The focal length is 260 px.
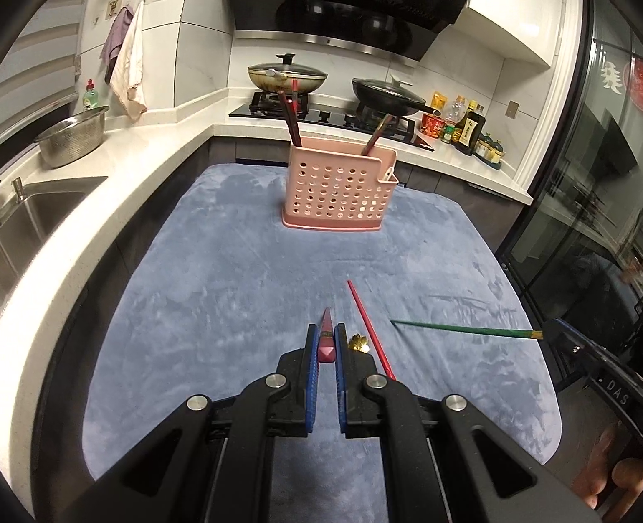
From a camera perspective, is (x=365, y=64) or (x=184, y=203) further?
(x=365, y=64)

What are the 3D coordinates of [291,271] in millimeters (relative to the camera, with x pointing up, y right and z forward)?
(-14, -44, 371)

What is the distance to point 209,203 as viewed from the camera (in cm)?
45.5

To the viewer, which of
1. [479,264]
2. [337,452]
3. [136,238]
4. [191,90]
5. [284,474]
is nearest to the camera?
[284,474]

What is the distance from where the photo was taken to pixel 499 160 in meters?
1.00

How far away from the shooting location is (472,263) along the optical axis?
1.539ft

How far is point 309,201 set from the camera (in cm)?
41.1

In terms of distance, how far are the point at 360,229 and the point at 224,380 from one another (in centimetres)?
34.4

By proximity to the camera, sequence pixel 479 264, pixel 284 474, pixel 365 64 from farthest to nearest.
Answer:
1. pixel 365 64
2. pixel 479 264
3. pixel 284 474

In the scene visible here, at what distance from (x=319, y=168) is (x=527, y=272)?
45.97 inches

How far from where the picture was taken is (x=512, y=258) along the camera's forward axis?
3.510 feet

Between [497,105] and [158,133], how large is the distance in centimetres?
162.1

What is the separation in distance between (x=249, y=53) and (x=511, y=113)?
138.0cm

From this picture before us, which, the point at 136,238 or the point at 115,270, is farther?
the point at 136,238

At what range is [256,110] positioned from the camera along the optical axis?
80.4cm

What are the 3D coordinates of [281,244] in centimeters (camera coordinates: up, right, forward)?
(2.8, -6.5, 40.8)

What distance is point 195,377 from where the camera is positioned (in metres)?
0.24

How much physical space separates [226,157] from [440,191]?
2.548ft

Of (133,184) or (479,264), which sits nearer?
(133,184)

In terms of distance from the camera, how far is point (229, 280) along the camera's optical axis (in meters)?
0.34

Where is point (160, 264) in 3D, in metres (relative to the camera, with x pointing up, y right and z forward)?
(-0.003, -0.241, 0.332)

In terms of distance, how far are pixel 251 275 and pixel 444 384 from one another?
0.985 ft

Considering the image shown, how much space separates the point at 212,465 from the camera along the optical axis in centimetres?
4.8
